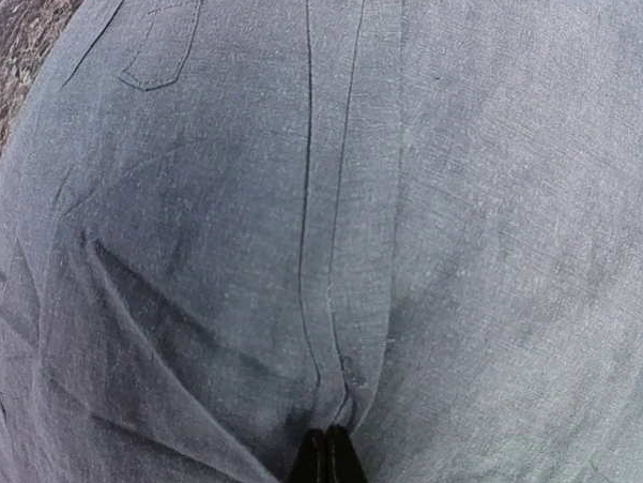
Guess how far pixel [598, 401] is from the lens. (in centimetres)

Roughly 8.2 centimetres

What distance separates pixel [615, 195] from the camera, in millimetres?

Roughly 84 millimetres

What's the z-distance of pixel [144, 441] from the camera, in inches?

Roughly 3.7 inches

